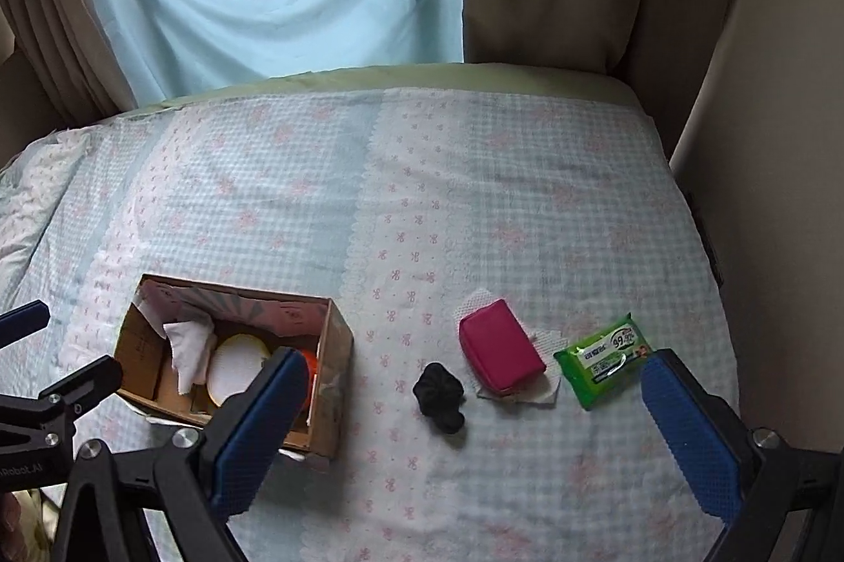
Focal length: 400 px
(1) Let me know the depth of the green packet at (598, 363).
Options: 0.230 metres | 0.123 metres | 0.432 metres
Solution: 0.432 metres
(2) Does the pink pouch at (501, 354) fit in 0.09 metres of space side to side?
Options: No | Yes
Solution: Yes
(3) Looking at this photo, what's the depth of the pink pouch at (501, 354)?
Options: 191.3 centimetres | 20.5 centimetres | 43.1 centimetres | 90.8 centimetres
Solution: 43.1 centimetres
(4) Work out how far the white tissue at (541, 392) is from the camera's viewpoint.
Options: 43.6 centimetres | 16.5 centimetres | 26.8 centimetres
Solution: 43.6 centimetres
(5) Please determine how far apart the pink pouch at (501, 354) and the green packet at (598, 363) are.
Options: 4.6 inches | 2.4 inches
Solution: 4.6 inches
